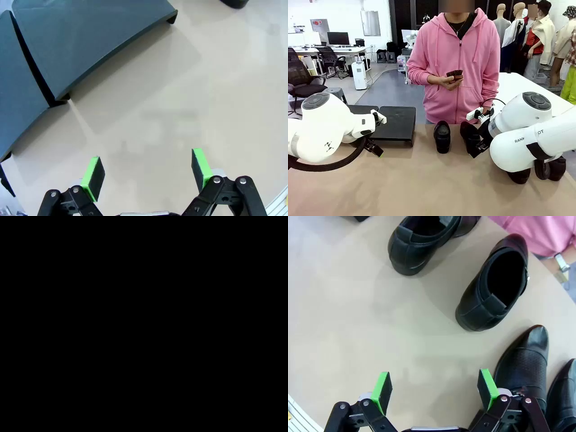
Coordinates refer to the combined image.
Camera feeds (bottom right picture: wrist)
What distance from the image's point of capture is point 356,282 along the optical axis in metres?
0.261

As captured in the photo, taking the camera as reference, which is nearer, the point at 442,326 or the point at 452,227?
the point at 452,227

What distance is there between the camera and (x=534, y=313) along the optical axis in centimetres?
30.5

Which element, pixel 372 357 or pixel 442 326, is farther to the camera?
pixel 442 326

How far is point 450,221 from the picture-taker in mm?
203

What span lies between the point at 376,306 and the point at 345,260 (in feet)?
0.384

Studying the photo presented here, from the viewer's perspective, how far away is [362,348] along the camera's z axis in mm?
246

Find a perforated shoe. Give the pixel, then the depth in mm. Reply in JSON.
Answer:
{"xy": [524, 365], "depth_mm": 237}

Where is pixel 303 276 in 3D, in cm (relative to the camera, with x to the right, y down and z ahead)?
(-25.9, -10.2, 24.6)

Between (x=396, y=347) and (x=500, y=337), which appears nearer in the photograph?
(x=396, y=347)

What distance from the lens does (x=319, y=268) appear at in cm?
25.4

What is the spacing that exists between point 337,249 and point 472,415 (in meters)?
0.409

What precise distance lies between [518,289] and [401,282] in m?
0.192

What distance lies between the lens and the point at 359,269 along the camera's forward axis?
0.871 ft

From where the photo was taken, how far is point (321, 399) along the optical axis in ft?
0.721

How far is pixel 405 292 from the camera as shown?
271mm

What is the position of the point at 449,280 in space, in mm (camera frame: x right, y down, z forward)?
(32, -83, 286)

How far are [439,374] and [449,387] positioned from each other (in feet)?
0.096
